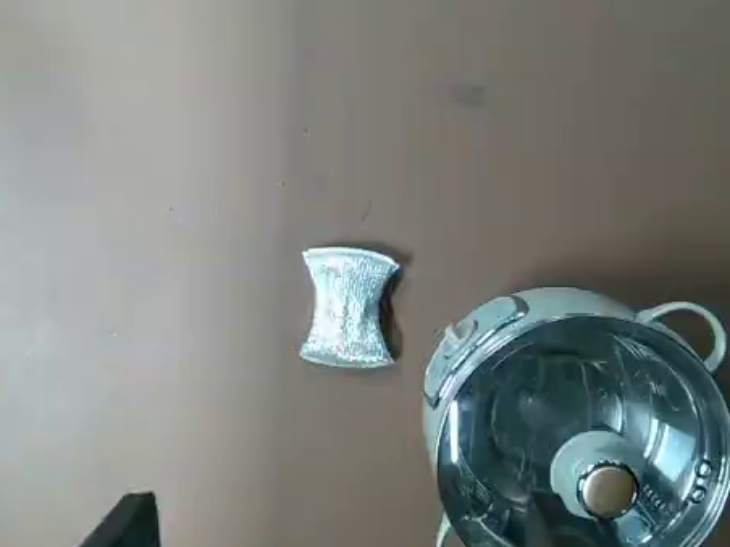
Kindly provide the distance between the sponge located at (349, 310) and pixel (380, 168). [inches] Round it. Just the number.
6
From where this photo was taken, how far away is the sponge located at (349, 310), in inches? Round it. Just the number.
24
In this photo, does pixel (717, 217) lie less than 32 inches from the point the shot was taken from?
Yep
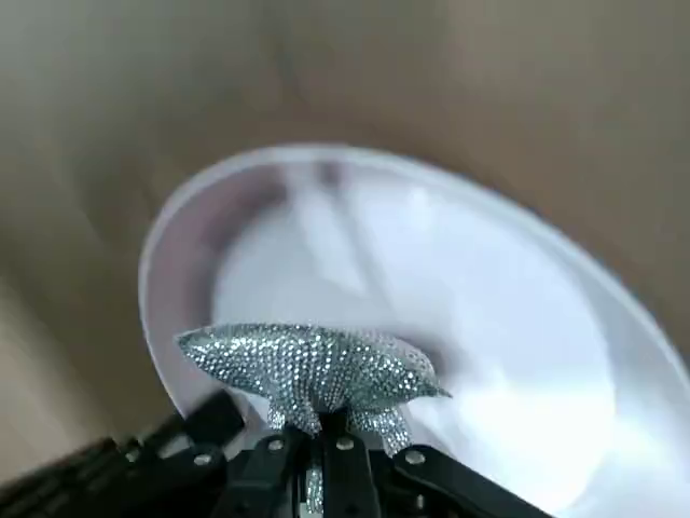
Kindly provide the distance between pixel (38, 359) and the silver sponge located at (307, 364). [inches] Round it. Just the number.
12
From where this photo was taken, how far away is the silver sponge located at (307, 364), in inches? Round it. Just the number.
5
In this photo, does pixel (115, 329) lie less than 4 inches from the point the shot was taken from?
Nope
